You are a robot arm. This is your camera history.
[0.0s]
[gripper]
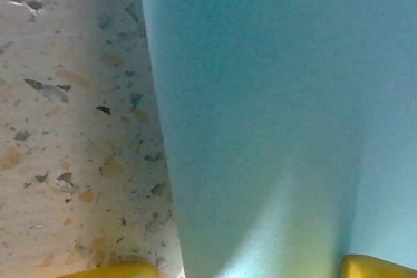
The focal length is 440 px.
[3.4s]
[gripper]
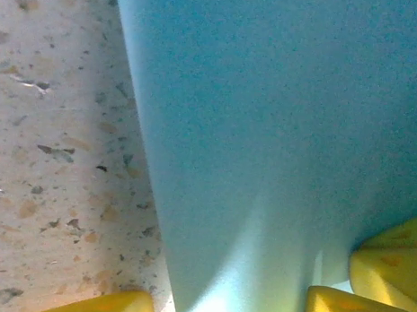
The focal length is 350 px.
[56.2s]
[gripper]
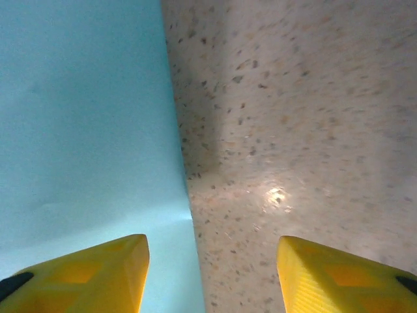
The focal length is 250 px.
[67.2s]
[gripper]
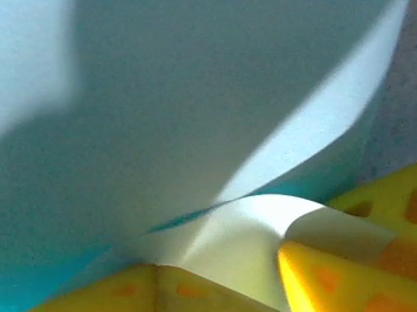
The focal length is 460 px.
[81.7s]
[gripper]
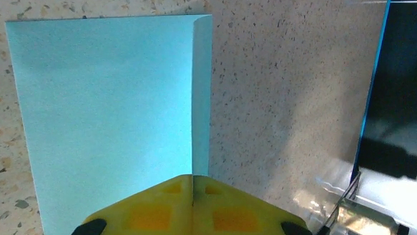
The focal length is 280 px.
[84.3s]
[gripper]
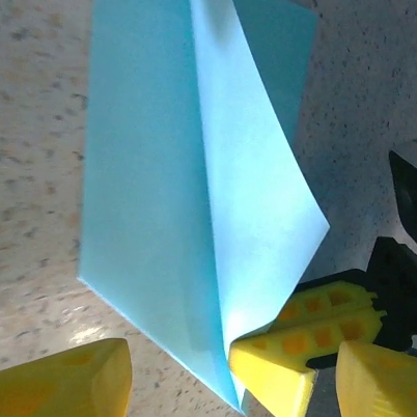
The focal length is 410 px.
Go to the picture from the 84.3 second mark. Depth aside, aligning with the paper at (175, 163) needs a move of 1 inch left and 1 inch up.
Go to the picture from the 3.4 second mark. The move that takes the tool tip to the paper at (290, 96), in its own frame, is 1 inch right, 2 inches up and 0 inches forward.
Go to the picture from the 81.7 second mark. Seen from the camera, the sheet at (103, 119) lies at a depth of 5 inches.
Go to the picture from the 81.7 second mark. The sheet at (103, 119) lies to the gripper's left.
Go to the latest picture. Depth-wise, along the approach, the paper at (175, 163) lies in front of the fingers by 3 inches.
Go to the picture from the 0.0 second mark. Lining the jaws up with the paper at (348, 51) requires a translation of 1 inch right and 2 inches up.
